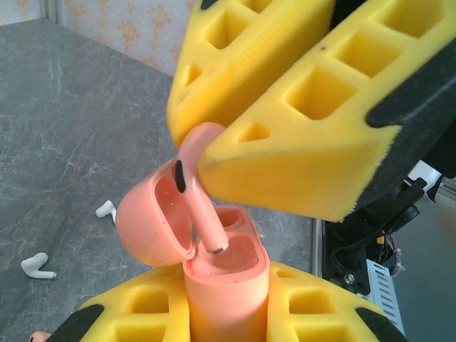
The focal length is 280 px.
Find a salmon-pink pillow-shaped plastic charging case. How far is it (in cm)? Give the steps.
Pixel: (152, 220)
Opposite edges: (143, 181), (163, 265)
Size in the image = sqrt((163 - 143)^2 + (265 - 181)^2) = 86 px
Physical size ≈ 1.9 cm
Depth = focal length * physical size / size in the image = 280 * 1.9 / 86 = 6.2 cm
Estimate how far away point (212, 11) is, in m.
0.076
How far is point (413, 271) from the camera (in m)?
0.462
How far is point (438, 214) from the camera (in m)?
0.621
